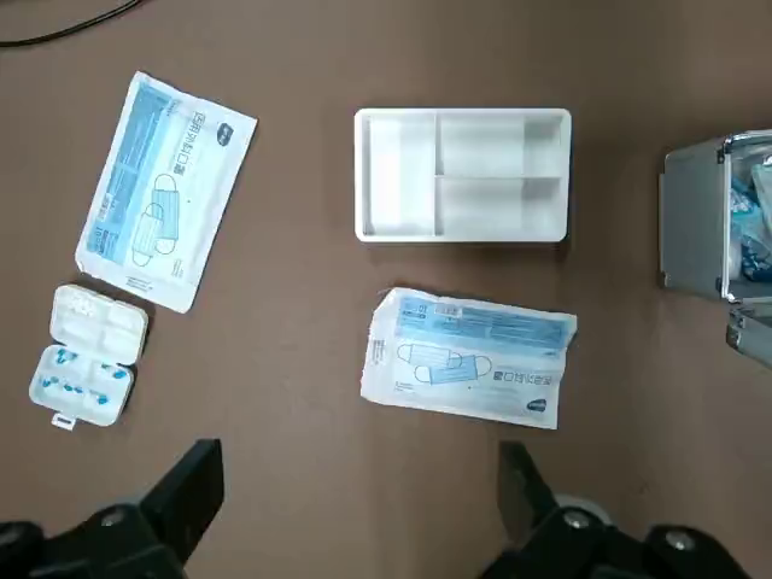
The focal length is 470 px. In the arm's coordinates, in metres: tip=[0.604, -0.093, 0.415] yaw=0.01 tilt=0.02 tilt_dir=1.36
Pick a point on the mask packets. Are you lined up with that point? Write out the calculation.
Mask packets: pixel (469, 357)
Going straight down, the gripper lands at: (385, 304)
Error right in the image ~ 0.100 m
Error up in the image ~ -0.065 m
Image right, in the arm's axes = (cos(yaw), sin(yaw)) = (cos(0.01), sin(0.01)) = (1.000, 0.010)
Image up, in the arm's axes = (-sin(yaw), cos(yaw)) = (-0.010, 1.000)
Move = error right * image right + error up * image up = 0.100 * (1.000, 0.010) + (-0.065) * (-0.010, 1.000) = (0.101, -0.064) m
Goal = tip + move = (0.604, -0.093) + (0.101, -0.064) = (0.705, -0.157) m
Distance to move = sqrt(0.101**2 + (-0.064)**2) = 0.120 m
Lined up (within 0.02 m)? 0.120 >= 0.02, so no
